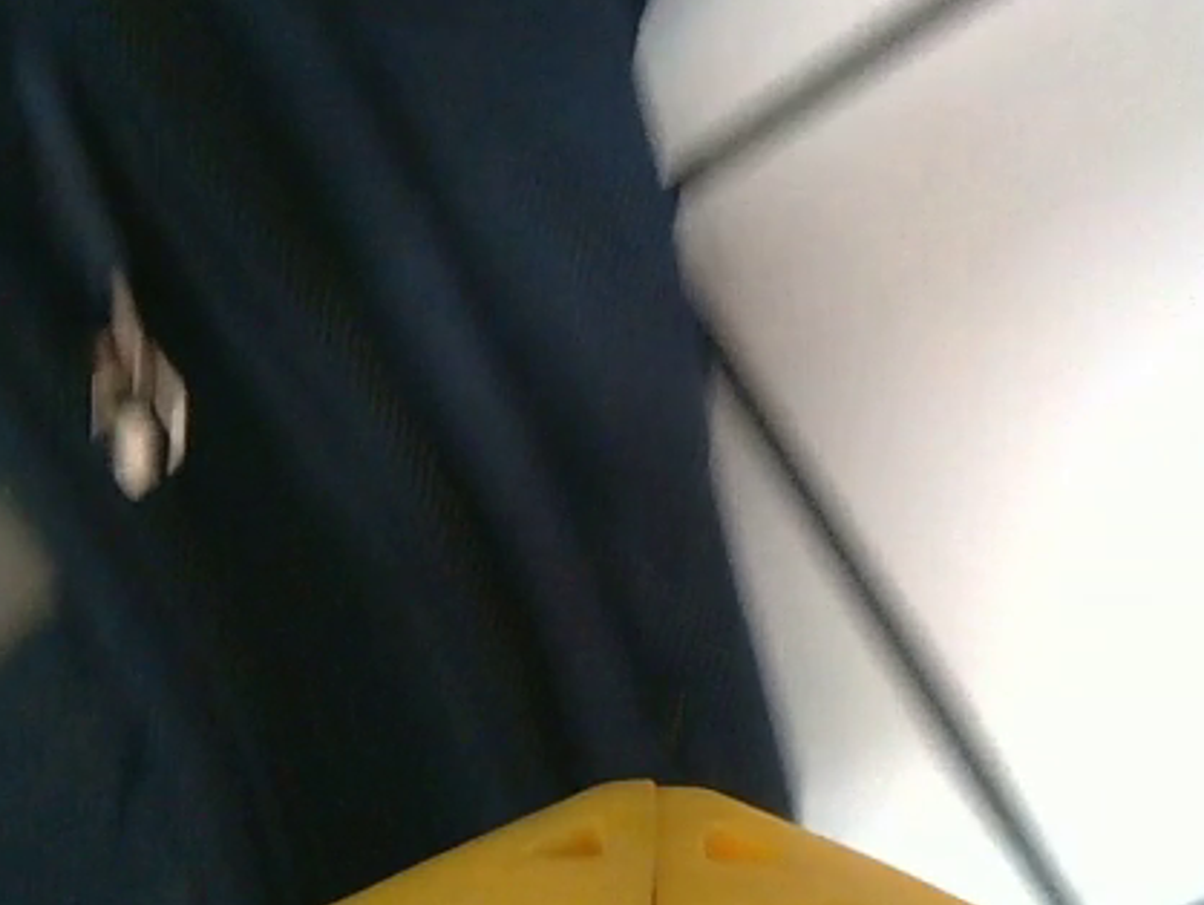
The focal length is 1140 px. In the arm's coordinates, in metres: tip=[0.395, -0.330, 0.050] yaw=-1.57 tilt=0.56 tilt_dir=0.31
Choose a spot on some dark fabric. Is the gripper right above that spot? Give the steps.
Dark fabric: at (303, 306)
Going straight down, the gripper lands at: (686, 795)
Gap right in the image ≈ -0.034 m
Gap up in the image ≈ 0.046 m
Image right, in the arm's axes = (cos(yaw), sin(yaw)) = (cos(-1.57), sin(-1.57)) = (0.001, -1.000)
Image up, in the arm's axes = (-sin(yaw), cos(yaw)) = (1.000, 0.001)
Move = gap right · image right + gap up · image up = -0.034 · (0.001, -1.000) + 0.046 · (1.000, 0.001) = (0.046, 0.034) m
New position = tip + move = (0.395, -0.330) + (0.046, 0.034) = (0.441, -0.296) m
Distance to move = √(0.046² + 0.034²) = 0.057 m
Lined up (within 0.02 m)? 0.057 ≥ 0.02, so no
